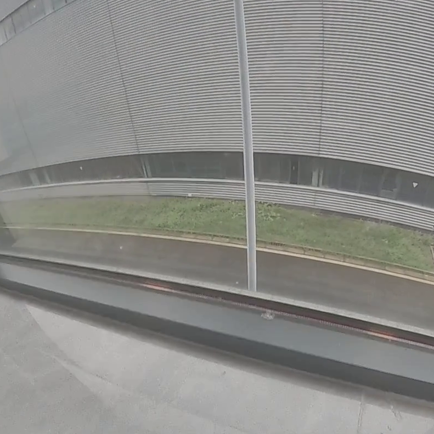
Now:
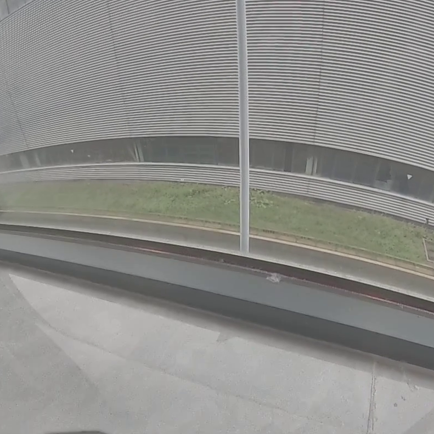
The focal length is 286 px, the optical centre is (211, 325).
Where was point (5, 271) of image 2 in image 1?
[19, 302]
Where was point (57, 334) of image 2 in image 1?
[69, 367]
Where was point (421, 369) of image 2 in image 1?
[409, 399]
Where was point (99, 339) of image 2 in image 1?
[108, 373]
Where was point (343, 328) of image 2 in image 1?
[332, 363]
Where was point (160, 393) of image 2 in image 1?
[163, 424]
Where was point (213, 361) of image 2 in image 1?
[211, 395]
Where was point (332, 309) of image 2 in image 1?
[322, 344]
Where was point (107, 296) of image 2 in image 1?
[115, 330]
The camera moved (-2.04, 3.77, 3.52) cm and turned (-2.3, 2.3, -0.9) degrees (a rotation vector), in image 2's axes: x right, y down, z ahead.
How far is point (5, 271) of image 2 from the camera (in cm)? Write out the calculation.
Same point in image 1: (19, 302)
Lens distortion: too large to triangulate
Depth by eye: about 59.3 cm
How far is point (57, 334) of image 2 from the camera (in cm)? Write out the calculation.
Same point in image 1: (69, 367)
Lens distortion: too large to triangulate
Depth by eye: about 45.0 cm
